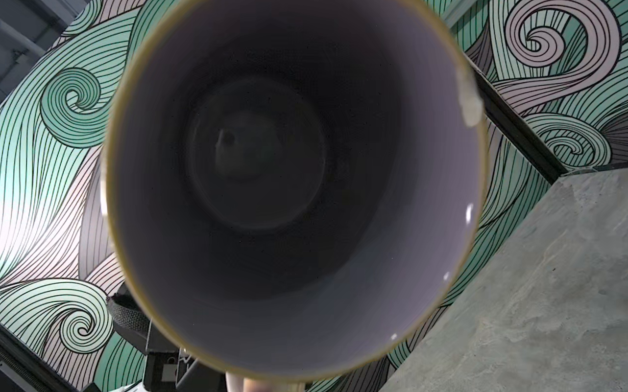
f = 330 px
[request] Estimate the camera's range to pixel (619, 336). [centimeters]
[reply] ~39.0 cm.
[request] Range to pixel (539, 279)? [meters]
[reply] ~0.553 m.
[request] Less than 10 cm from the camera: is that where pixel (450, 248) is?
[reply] Yes.
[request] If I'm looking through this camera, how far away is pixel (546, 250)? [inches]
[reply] ~23.3 in.
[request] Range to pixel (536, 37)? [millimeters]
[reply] ~600 mm.
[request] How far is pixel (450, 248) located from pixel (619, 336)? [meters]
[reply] ~0.474 m.
